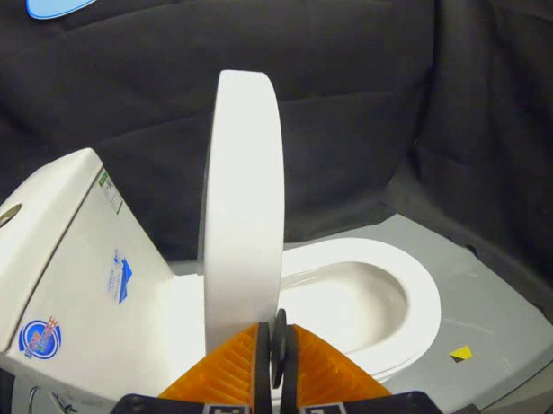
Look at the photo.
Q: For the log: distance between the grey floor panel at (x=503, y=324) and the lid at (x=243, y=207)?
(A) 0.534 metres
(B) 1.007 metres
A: (B) 1.007 metres
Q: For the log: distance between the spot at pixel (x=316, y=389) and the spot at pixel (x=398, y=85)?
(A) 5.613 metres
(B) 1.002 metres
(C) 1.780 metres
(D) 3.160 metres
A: (B) 1.002 metres
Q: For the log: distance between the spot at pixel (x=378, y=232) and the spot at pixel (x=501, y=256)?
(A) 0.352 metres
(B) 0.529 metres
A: (B) 0.529 metres
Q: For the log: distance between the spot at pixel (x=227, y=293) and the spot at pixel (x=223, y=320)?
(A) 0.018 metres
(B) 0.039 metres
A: (A) 0.018 metres
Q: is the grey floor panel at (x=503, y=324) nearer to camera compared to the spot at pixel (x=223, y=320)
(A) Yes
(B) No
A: (B) No
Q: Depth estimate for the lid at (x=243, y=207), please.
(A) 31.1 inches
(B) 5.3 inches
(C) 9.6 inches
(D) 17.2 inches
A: (B) 5.3 inches
